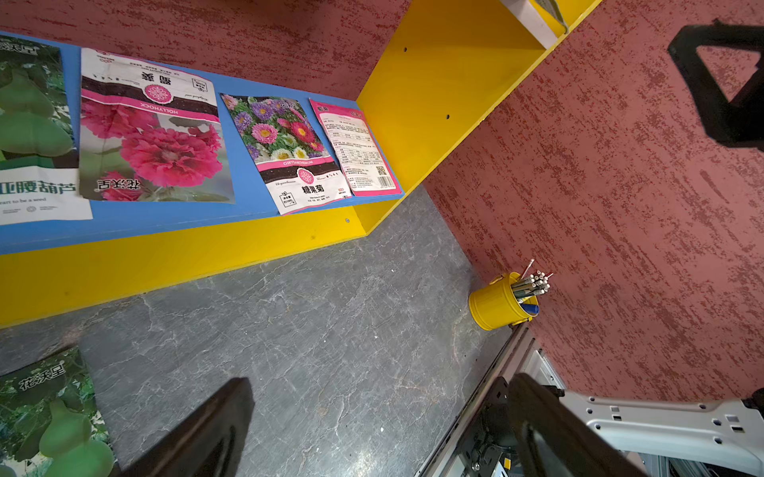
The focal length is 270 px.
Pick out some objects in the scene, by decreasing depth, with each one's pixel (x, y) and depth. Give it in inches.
- yellow metal bucket: [495, 305]; 23.2 in
- seed packet: [367, 172]; 16.8 in
- yellow and blue shelf: [447, 64]; 14.6 in
- seed packet: [298, 172]; 13.6 in
- seed packet: [149, 132]; 10.3 in

